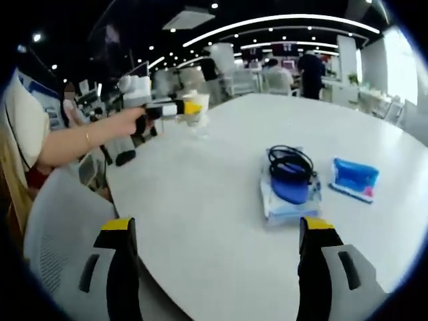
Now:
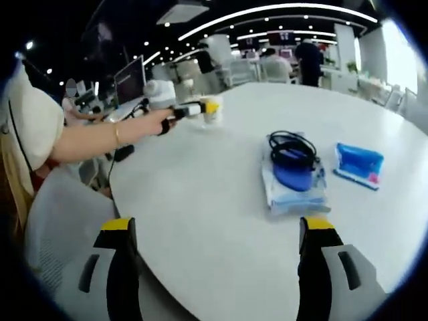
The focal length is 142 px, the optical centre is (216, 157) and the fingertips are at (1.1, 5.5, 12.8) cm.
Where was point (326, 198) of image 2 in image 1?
[321, 211]
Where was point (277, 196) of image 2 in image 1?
[275, 208]
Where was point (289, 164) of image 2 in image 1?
[286, 177]
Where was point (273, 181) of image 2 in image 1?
[271, 194]
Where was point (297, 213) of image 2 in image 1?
[293, 225]
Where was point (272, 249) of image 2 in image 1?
[269, 258]
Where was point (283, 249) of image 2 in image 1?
[280, 259]
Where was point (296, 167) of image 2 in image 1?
[294, 181]
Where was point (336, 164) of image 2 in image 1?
[332, 179]
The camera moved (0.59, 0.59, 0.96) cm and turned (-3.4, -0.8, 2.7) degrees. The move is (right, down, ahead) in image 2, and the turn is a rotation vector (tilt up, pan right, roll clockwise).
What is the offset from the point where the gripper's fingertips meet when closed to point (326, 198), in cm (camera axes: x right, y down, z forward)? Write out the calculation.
Match in image 1: (321, 211)
Lens distortion: too large to triangulate
Depth by eye ≈ 16.6 cm
Right of the camera ≈ 17.1 cm
Down from the camera ≈ 6.4 cm
From the fingertips = (right, down, depth) − fingertips = (17.1, 6.4, 16.6) − (1.1, 5.5, 12.8) = (16.0, 0.9, 3.8) cm
Between the fingers? no
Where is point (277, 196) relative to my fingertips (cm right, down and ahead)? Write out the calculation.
Match in image 1: (275, 208)
Lens distortion: too large to triangulate
Depth by eye ≈ 20.7 cm
Right of the camera ≈ 9.8 cm
Down from the camera ≈ 6.3 cm
From the fingertips = (right, down, depth) − fingertips = (9.8, 6.3, 20.7) − (1.1, 5.5, 12.8) = (8.7, 0.8, 7.9) cm
Between the fingers? no
